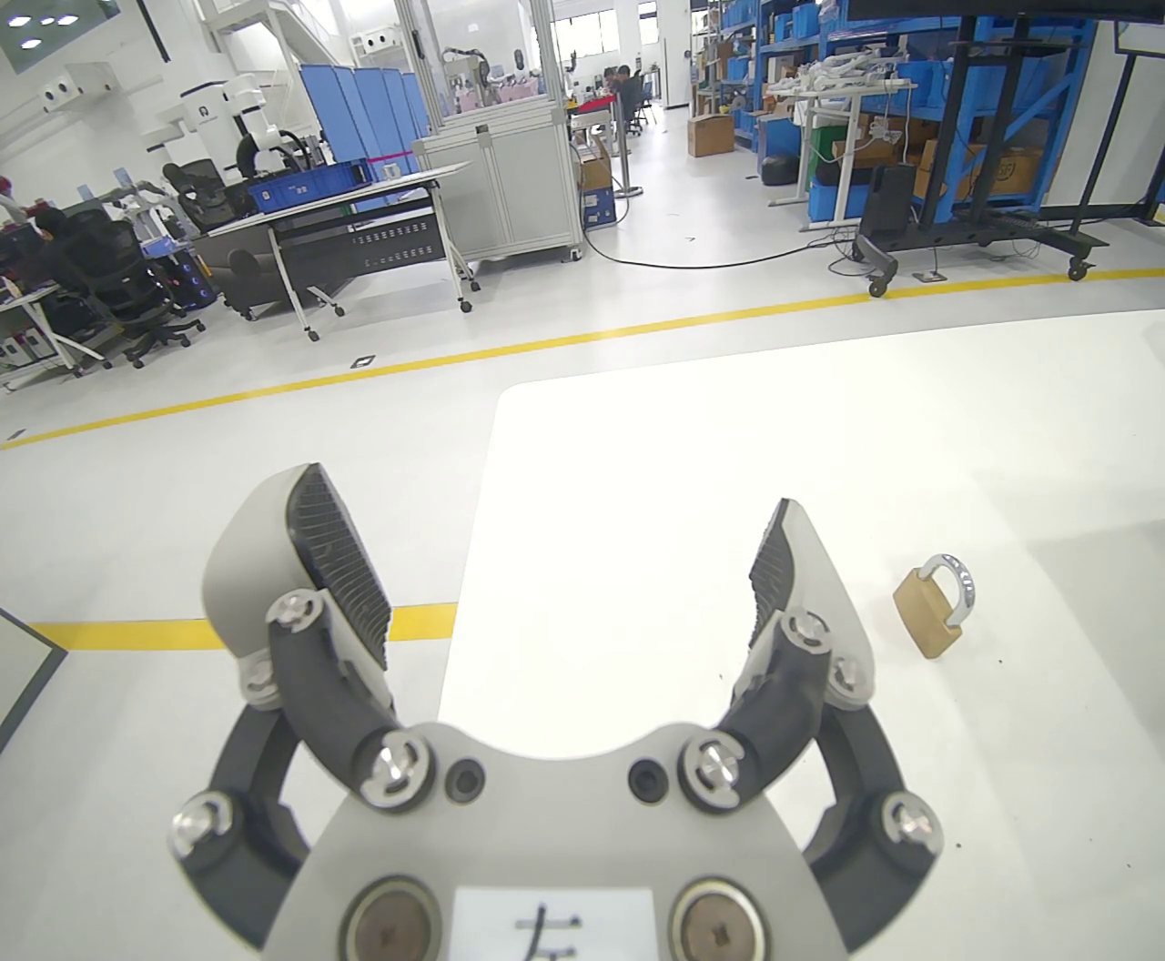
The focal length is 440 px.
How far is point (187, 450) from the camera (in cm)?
203.6
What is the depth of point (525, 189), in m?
2.823
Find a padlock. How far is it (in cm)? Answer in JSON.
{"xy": [931, 607], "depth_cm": 24.4}
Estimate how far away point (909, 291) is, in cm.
197.6
